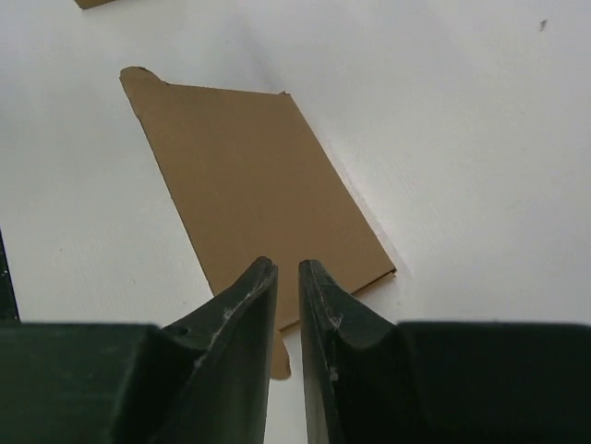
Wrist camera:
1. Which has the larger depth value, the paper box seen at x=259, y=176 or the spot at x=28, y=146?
The spot at x=28, y=146.
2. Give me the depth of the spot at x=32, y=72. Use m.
0.471 m.
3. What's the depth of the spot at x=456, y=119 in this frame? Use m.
0.344 m.
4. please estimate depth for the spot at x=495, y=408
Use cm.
2.9 cm.
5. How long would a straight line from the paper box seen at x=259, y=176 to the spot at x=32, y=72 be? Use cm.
40.0 cm.
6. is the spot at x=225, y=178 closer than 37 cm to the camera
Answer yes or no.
Yes.
